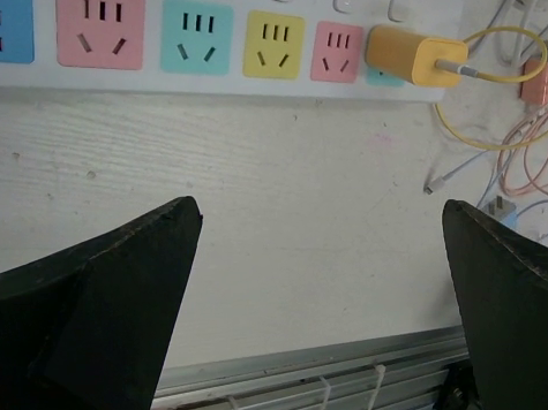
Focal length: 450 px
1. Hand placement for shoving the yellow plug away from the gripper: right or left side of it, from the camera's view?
left
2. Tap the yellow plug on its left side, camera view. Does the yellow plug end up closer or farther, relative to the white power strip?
farther
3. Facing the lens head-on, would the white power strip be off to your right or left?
right
